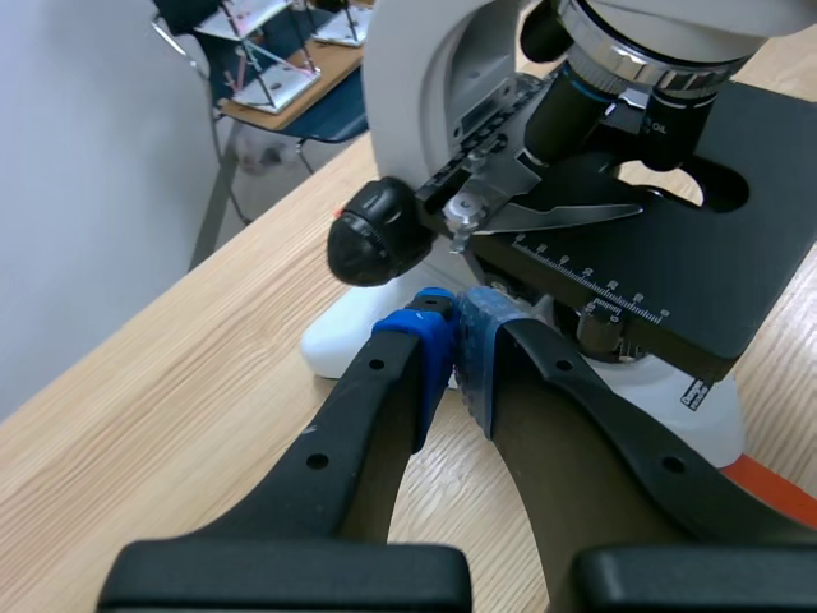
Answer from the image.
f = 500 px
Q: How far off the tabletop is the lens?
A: 0.34 m
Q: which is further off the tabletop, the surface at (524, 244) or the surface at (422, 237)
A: the surface at (524, 244)
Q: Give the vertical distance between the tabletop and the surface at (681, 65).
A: 0.24 m
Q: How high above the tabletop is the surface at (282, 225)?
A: 0.00 m
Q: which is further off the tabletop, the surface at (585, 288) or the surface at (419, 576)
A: the surface at (419, 576)
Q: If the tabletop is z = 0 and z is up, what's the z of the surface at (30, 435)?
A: 0.00 m
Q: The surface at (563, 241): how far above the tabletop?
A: 0.19 m
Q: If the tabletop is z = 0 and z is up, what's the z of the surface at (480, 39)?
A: 0.21 m
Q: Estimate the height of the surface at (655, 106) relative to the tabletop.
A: 0.22 m
